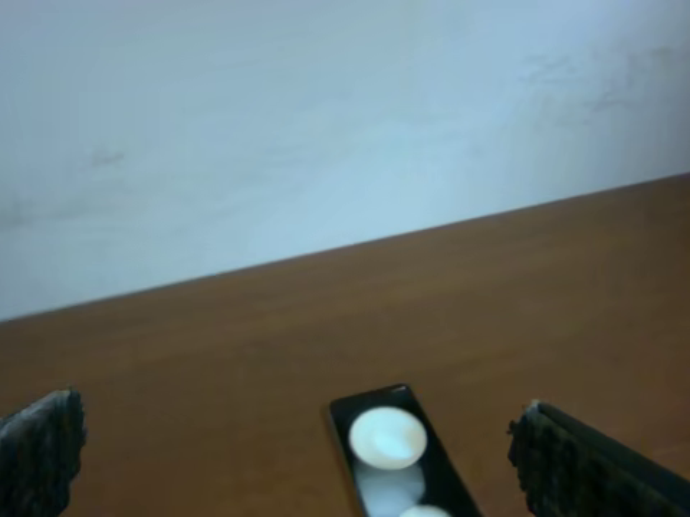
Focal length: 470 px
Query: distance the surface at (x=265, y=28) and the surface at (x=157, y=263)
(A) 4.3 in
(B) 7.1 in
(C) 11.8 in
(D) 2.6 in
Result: (C) 11.8 in
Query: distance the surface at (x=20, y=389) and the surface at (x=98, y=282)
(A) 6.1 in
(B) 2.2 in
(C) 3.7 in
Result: (A) 6.1 in
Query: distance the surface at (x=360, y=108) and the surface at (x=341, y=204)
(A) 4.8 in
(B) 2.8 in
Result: (A) 4.8 in
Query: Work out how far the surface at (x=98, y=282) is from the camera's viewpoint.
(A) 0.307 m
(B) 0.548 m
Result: (B) 0.548 m
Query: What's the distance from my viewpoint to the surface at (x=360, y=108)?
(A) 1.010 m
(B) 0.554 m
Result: (B) 0.554 m
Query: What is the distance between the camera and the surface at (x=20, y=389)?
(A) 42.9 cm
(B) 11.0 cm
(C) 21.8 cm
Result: (A) 42.9 cm
